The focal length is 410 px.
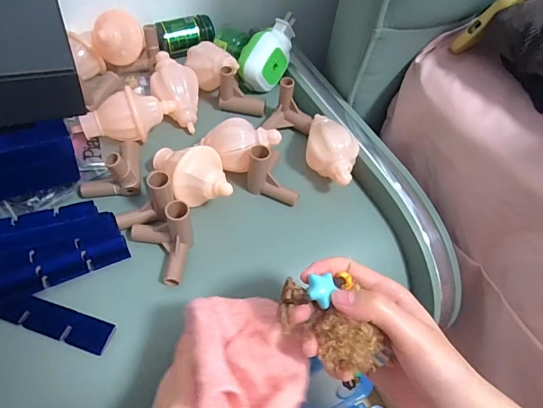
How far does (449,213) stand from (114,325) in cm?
32.8

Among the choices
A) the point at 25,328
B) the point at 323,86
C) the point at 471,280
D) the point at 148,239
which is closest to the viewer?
the point at 25,328

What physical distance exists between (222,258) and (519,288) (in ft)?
0.872

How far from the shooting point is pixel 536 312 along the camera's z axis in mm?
356

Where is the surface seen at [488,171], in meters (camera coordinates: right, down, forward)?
(0.191, -0.029, 0.364)

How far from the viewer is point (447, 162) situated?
40.0 cm

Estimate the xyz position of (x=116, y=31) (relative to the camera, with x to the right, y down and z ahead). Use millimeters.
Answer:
(-163, -182, 434)

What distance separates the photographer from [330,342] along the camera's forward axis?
23.8 centimetres

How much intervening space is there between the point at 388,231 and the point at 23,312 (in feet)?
1.058

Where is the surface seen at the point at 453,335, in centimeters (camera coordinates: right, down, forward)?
(19.5, 14.0, 44.1)

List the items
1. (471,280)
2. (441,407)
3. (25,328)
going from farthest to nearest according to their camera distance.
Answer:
(471,280)
(25,328)
(441,407)

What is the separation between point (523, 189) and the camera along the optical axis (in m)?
0.341

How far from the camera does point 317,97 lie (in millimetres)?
472

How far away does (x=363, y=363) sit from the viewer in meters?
0.239

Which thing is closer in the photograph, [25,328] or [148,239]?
[25,328]

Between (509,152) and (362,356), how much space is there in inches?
8.87

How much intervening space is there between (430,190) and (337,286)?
0.236 metres

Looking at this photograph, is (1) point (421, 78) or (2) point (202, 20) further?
(2) point (202, 20)

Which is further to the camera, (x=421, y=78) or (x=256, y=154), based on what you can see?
(x=421, y=78)

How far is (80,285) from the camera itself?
1.083 feet

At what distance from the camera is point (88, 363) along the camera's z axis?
0.975ft

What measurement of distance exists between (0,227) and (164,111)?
181 mm

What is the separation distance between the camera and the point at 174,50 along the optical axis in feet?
1.650
